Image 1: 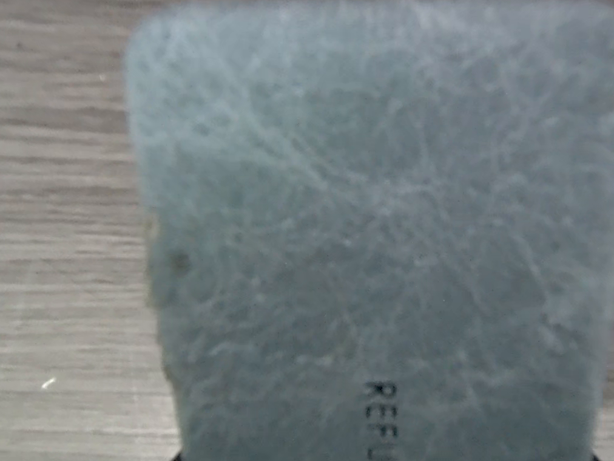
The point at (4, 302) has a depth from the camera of 117 millimeters.
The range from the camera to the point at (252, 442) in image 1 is 70 millimeters.
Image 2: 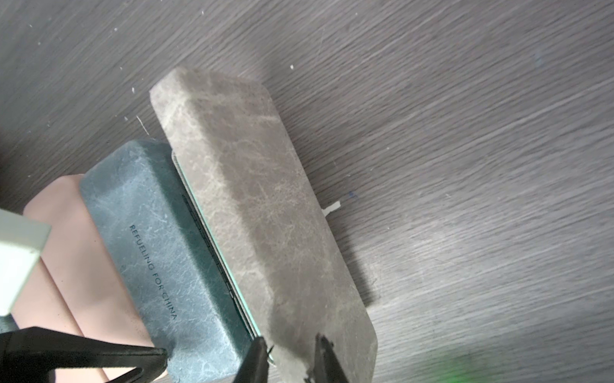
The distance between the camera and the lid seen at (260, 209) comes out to 108 millimeters.
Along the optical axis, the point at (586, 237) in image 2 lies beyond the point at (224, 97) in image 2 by 21 millimeters.
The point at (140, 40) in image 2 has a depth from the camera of 186 millimeters.
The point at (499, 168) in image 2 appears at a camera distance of 145 millimeters.
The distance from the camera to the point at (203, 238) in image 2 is 163 millimeters.
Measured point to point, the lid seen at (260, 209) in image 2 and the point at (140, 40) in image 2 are 167 millimeters apart.
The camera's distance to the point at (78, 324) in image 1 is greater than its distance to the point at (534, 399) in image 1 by 57 millimeters.
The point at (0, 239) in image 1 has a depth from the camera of 111 millimeters.
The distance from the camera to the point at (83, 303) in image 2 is 196 millimeters.
